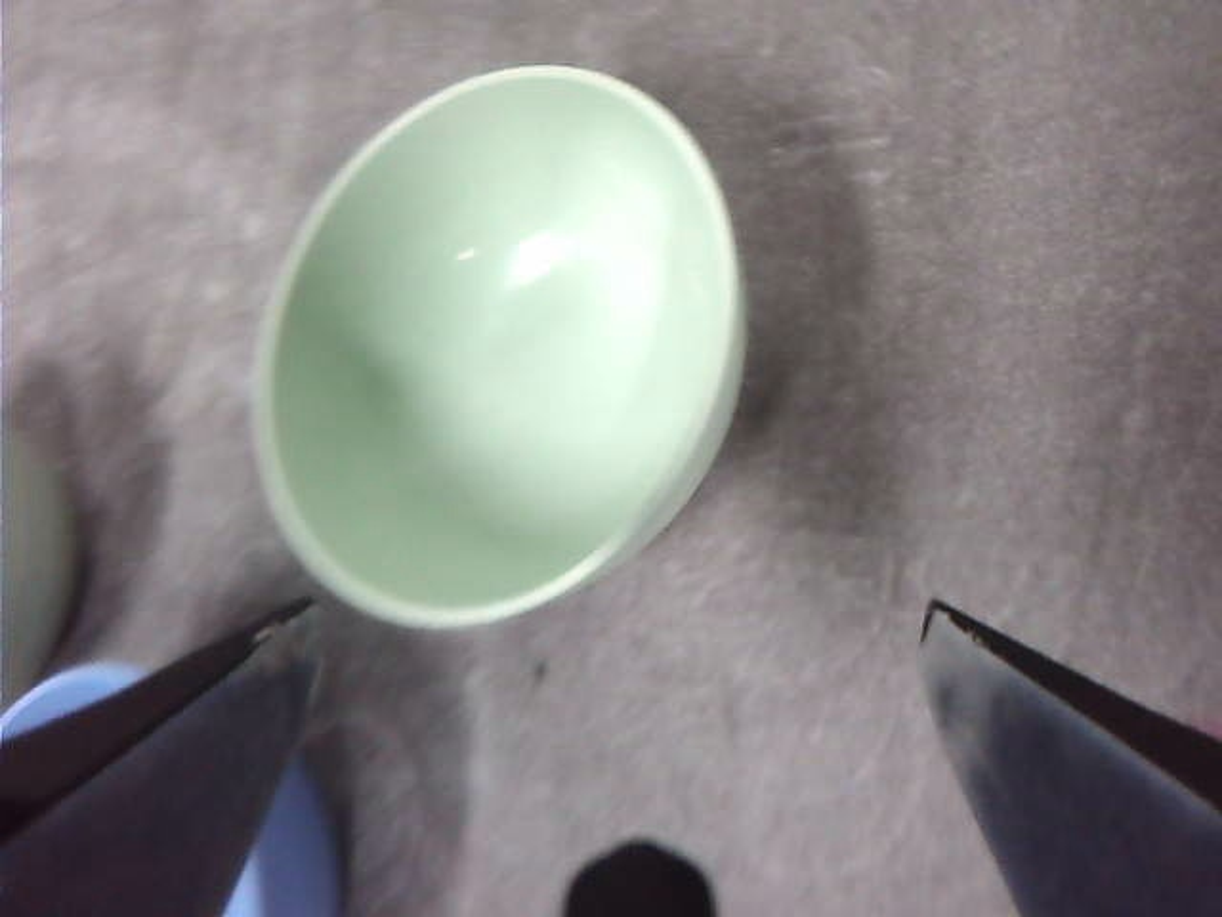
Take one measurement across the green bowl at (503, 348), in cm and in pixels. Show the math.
Real span ≈ 13.6 cm
Edges: (500, 71), (500, 616)
Span in the image = 616 − 71 = 545 px
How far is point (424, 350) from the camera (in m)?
0.269
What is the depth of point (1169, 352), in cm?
19.1
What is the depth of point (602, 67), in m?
0.274
